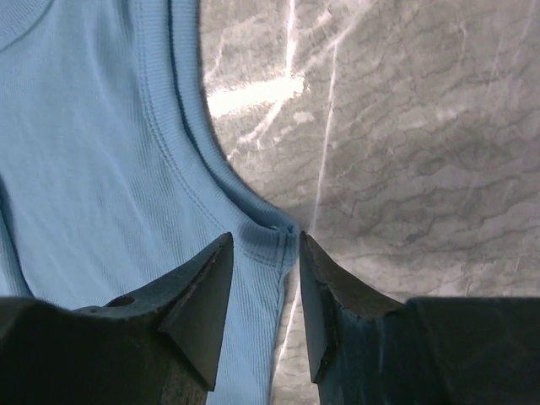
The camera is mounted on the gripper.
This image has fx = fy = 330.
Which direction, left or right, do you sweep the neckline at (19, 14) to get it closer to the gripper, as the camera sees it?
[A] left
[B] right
B
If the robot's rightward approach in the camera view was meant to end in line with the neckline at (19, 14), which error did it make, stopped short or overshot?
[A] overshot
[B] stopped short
A
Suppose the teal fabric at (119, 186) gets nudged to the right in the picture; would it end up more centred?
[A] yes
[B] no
A
